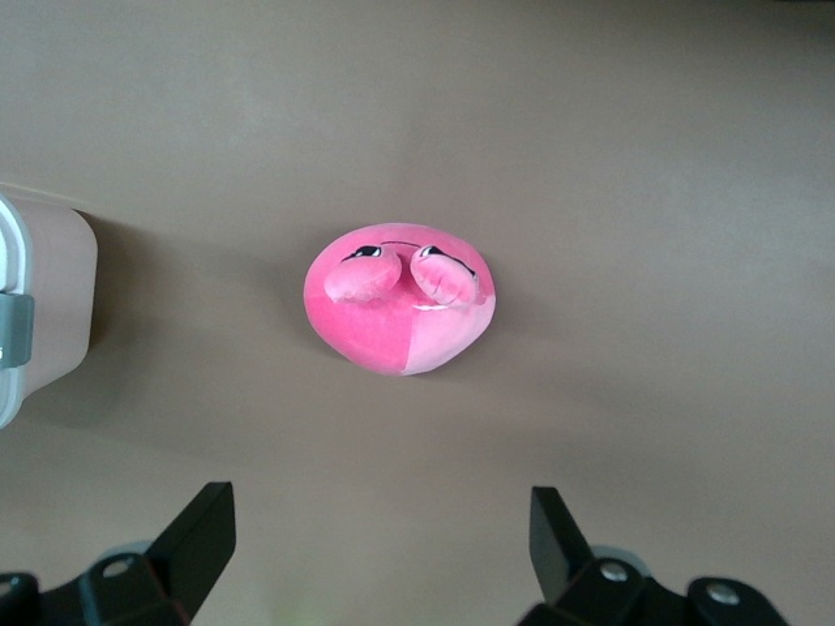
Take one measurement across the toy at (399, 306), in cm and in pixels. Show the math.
True size ≈ 13.8 cm
Endpoints: (399, 223), (399, 374)
Size in pixels = 374 - 223 = 151 px
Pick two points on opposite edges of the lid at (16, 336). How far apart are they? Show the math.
True size ≈ 18.1 cm
Endpoints: (16, 211), (16, 412)
Size in pixels = 412 - 211 = 201 px
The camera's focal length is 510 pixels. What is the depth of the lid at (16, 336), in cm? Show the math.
Distance = focal length · true size / size in pixels = 510 · 18.1 / 201 = 45.9 cm
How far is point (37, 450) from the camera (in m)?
0.612
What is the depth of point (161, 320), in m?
0.579
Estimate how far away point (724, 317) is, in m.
0.561
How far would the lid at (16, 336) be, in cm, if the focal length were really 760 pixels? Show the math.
Distance = focal length · true size / size in pixels = 760 · 18.1 / 201 = 68.4 cm
